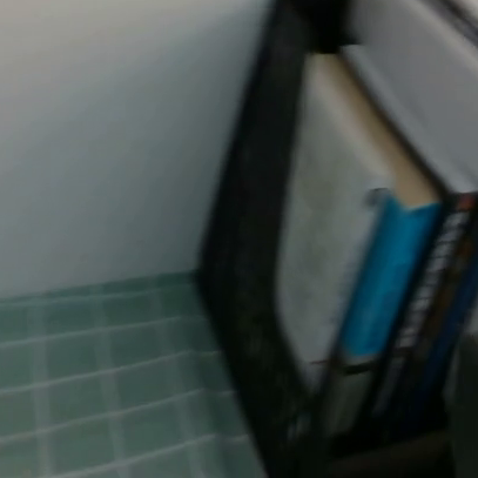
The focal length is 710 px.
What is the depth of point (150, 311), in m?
0.610
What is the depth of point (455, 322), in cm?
41.9
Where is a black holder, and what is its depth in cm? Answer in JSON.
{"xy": [304, 22], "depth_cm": 46.6}
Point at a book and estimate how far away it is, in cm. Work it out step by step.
Position in the image: (341, 181)
Edges: (310, 387), (355, 90)
Apparent size = sqrt((355 - 310)^2 + (387 - 90)^2) = 300 px
True size ≈ 18.7 cm
Distance = focal length * true size / apparent size = 710 * 18.7 / 300 = 44.3 cm
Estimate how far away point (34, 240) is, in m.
0.567
